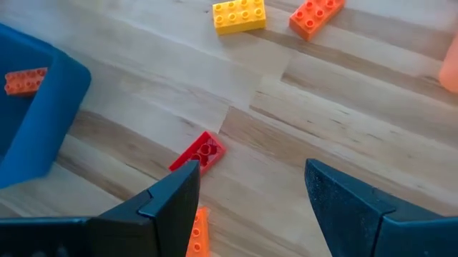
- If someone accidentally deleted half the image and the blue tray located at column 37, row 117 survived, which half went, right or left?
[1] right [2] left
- 1
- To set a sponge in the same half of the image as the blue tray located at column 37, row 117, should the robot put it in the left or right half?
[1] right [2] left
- 2
